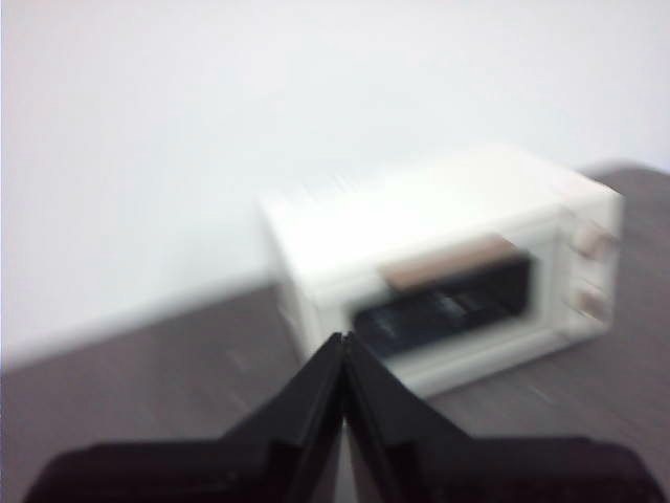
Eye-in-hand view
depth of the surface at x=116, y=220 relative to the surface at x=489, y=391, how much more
Approximately 16.8 cm
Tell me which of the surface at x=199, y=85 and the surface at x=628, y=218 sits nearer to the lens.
The surface at x=199, y=85
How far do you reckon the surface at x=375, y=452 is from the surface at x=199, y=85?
Approximately 66.9 cm
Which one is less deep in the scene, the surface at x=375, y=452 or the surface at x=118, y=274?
The surface at x=375, y=452
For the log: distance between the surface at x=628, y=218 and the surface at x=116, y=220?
Approximately 85.2 cm
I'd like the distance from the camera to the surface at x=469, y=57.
Approximately 76.9 cm
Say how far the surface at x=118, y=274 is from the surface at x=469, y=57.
Approximately 64.9 cm
